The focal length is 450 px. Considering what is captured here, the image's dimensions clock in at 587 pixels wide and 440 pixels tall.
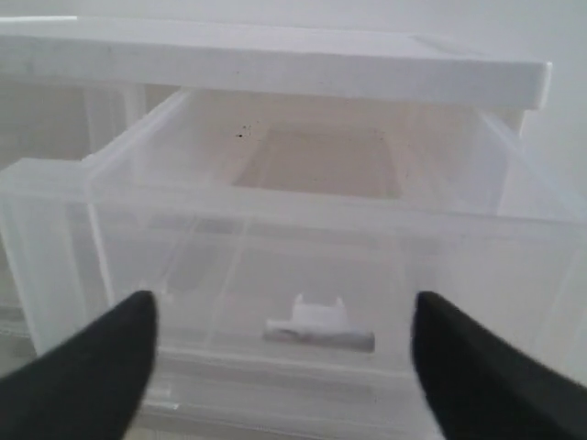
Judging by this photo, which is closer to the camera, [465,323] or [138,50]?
[465,323]

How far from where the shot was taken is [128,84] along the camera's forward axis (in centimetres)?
20.8

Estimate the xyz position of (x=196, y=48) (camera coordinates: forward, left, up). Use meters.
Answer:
(0.194, 0.041, 0.066)

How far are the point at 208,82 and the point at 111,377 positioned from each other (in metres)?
0.139

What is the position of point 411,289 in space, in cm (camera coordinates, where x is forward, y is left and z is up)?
(22.8, -6.0, -4.4)

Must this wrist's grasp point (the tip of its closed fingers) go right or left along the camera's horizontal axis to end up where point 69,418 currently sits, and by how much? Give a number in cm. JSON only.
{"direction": "left", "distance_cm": 3.5}

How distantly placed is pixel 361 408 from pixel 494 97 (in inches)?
7.73

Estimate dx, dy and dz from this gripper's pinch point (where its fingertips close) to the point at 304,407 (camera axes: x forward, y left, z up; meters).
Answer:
(0.162, -0.008, -0.096)

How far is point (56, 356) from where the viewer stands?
0.271ft

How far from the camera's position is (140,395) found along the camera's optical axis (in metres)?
0.106

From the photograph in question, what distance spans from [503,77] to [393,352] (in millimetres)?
157

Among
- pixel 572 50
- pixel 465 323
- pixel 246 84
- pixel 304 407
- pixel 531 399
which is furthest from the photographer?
pixel 572 50

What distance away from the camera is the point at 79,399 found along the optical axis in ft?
0.251

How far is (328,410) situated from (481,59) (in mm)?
217

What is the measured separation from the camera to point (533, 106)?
186 millimetres

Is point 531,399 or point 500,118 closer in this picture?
point 531,399

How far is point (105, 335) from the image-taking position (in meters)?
0.090

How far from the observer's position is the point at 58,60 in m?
0.205

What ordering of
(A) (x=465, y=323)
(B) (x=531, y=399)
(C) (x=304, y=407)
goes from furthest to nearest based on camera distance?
(C) (x=304, y=407) > (A) (x=465, y=323) > (B) (x=531, y=399)

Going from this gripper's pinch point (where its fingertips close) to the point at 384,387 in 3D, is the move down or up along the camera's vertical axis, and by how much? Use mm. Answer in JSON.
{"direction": "down", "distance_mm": 78}

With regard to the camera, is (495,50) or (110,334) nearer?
(110,334)

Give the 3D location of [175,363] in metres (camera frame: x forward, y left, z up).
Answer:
(0.274, 0.070, -0.098)

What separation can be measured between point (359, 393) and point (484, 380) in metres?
0.210

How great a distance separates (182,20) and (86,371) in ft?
1.407

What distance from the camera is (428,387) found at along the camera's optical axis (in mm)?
108

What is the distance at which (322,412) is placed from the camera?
283mm

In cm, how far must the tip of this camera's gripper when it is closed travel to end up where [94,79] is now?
15.1
